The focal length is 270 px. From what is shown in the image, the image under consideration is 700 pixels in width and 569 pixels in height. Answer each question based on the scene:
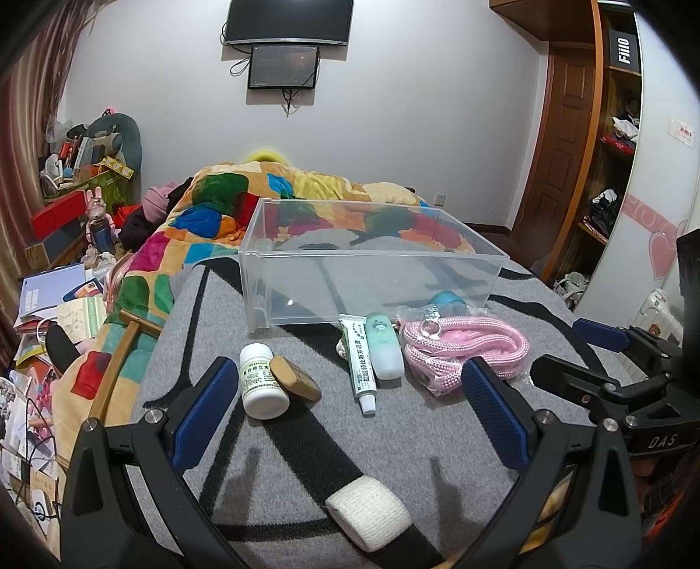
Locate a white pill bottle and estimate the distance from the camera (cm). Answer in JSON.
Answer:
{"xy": [262, 380], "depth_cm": 14.8}

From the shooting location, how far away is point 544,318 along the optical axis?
0.895ft

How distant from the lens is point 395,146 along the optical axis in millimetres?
1654

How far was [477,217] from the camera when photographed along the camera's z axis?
2.17 metres

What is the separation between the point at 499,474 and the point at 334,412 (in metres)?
0.12

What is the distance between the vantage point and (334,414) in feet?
0.54

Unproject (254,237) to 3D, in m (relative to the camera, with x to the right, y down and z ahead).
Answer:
(-0.085, -0.041, 0.226)

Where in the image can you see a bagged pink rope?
(463, 346)

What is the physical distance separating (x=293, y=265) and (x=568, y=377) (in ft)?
0.63

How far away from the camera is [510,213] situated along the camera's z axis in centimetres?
220.8

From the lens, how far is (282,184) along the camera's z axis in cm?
78.2

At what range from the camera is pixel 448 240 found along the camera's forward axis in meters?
0.35

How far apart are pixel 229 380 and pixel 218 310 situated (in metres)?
0.16

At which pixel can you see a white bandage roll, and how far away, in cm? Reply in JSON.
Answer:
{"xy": [370, 512], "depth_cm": 8.1}

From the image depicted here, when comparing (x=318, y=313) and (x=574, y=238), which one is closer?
(x=318, y=313)

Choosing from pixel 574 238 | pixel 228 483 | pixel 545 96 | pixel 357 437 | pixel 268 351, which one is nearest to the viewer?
pixel 228 483

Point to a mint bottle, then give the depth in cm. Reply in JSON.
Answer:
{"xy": [384, 345], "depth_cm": 19.9}

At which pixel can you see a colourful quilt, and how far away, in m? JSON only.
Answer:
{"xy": [228, 205], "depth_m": 0.638}

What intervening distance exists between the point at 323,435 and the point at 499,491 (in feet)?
0.40

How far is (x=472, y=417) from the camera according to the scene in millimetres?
164

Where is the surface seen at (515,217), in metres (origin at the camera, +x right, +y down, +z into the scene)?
(1.560, -0.622, 2.143)

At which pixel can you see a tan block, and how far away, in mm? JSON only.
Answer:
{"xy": [294, 378], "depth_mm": 146}

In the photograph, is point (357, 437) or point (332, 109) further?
point (332, 109)
